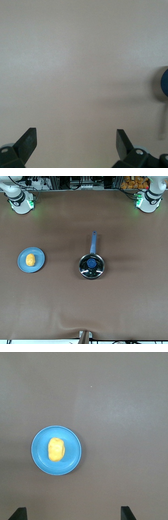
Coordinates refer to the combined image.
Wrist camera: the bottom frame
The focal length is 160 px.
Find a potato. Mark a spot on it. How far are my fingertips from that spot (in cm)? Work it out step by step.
Where the fingertips would meet: at (74, 509), depth ≈ 16.4 cm
Potato: at (56, 449), depth ≈ 59.3 cm
Ahead = object depth − fingertip depth = 59.3 − 16.4 = 42.9 cm
Right of the fingertips ≈ -9.3 cm
Down from the fingertips ≈ -6.8 cm
Distance = √(ahead² + right² + down²) = √(42.9² + (-9.3)² + (-6.8)²) = 44.4 cm
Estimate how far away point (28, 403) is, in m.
0.62
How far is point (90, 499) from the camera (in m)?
0.68
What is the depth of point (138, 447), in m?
0.64
